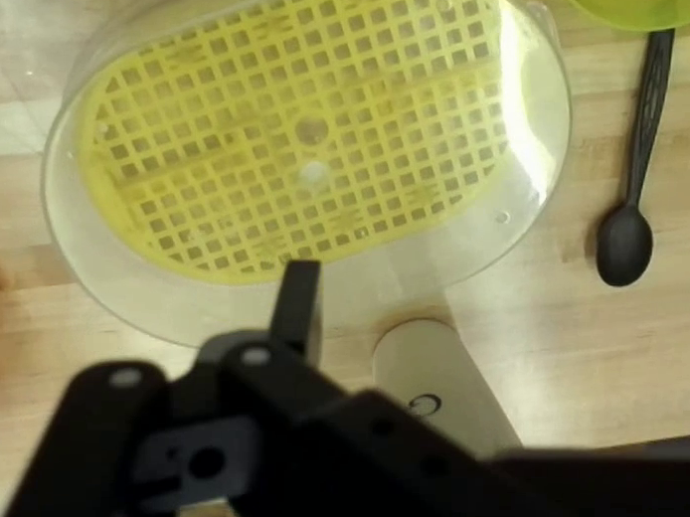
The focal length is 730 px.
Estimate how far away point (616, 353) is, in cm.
47.5
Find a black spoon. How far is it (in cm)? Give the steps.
Position in the image: (627, 246)
Edge pixels: (619, 286), (642, 61)
Apparent size = √((642 − 619)² + (286 − 61)²) = 226 px
Actual size ≈ 13.0 cm
Distance = focal length × actual size ÷ apparent size = 730 × 13.0 ÷ 226 = 42.0 cm
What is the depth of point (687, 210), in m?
0.436
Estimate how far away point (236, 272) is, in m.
0.397
